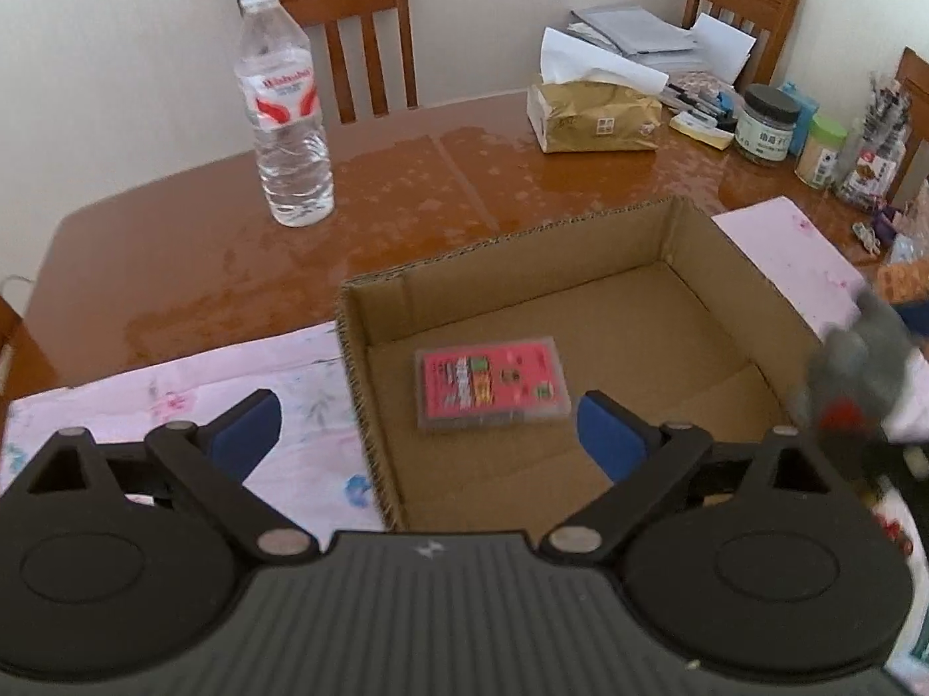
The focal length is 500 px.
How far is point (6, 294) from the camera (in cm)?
113.2
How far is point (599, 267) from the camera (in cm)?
33.9
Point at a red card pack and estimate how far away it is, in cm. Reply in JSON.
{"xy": [500, 382], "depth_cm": 28.0}
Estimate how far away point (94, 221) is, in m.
0.480
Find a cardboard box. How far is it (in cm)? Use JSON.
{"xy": [654, 310], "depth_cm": 32.5}
